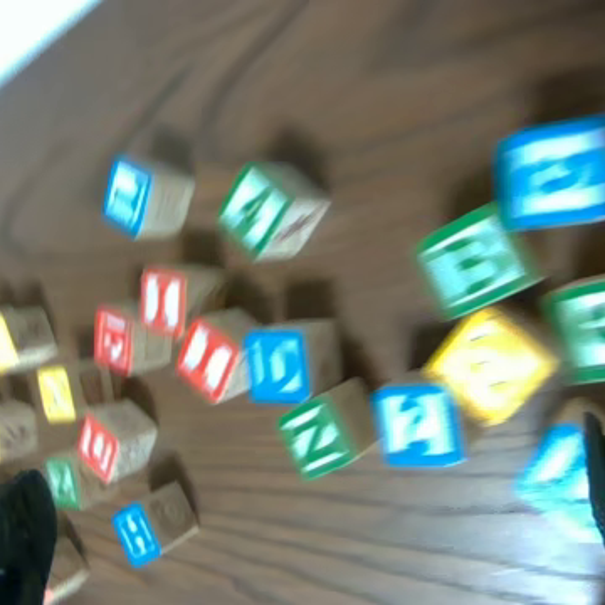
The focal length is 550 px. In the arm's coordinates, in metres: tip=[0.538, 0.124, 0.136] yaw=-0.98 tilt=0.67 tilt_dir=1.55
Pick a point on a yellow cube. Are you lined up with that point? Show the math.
Yellow cube: at (489, 363)
Where the gripper would land if lowered straight down: (478, 385)
Offset right in the image: about 0.003 m
Offset up in the image: about 0.008 m
Image right, in the arm's axes = (cos(yaw), sin(yaw)) = (cos(-0.98), sin(-0.98)) = (0.557, -0.830)
Image up, in the arm's axes = (-sin(yaw), cos(yaw)) = (0.830, 0.557)
Move = offset right * image right + offset up * image up = 0.003 * (0.557, -0.830) + 0.008 * (0.830, 0.557) = (0.008, 0.002) m
Goal = tip + move = (0.538, 0.124) + (0.008, 0.002) = (0.546, 0.126) m
Distance to move = sqrt(0.008^2 + 0.002^2) = 0.008 m
Lined up (within 0.02 m)? 0.008 < 0.02, so yes
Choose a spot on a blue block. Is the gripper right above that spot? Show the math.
Blue block: at (419, 420)
Where the gripper would land if lowered straight down: (478, 385)
Offset right in the image: about -0.022 m
Offset up in the image: about -0.017 m
Image right, in the arm's axes = (cos(yaw), sin(yaw)) = (cos(-0.98), sin(-0.98)) = (0.557, -0.830)
Image up, in the arm's axes = (-sin(yaw), cos(yaw)) = (0.830, 0.557)
Move = offset right * image right + offset up * image up = -0.022 * (0.557, -0.830) + (-0.017) * (0.830, 0.557) = (-0.026, 0.009) m
Goal = tip + move = (0.538, 0.124) + (-0.026, 0.009) = (0.512, 0.133) m
Distance to move = sqrt((-0.026)^2 + 0.009^2) = 0.028 m
Lined up (within 0.02 m)? 0.028 >= 0.02, so no
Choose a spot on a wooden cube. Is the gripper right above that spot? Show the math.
Wooden cube: at (273, 209)
Where the gripper would land if lowered straight down: (478, 385)
Offset right in the image: about -0.085 m
Offset up in the image: about 0.063 m
Image right, in the arm's axes = (cos(yaw), sin(yaw)) = (cos(-0.98), sin(-0.98)) = (0.557, -0.830)
Image up, in the arm's axes = (-sin(yaw), cos(yaw)) = (0.830, 0.557)
Move = offset right * image right + offset up * image up = -0.085 * (0.557, -0.830) + 0.063 * (0.830, 0.557) = (0.005, 0.106) m
Goal = tip + move = (0.538, 0.124) + (0.005, 0.106) = (0.543, 0.230) m
Distance to move = sqrt(0.005^2 + 0.106^2) = 0.106 m
Lined up (within 0.02 m)? 0.106 >= 0.02, so no
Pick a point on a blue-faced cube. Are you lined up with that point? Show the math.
Blue-faced cube: at (562, 158)
Where the gripper would land if lowered straight down: (478, 385)
Offset right in the image: about 0.024 m
Offset up in the image: about 0.073 m
Image right, in the arm's axes = (cos(yaw), sin(yaw)) = (cos(-0.98), sin(-0.98)) = (0.557, -0.830)
Image up, in the arm's axes = (-sin(yaw), cos(yaw)) = (0.830, 0.557)
Move = offset right * image right + offset up * image up = 0.024 * (0.557, -0.830) + 0.073 * (0.830, 0.557) = (0.074, 0.021) m
Goal = tip + move = (0.538, 0.124) + (0.074, 0.021) = (0.612, 0.145) m
Distance to move = sqrt(0.074^2 + 0.021^2) = 0.077 m
Lined up (within 0.02 m)? 0.077 >= 0.02, so no
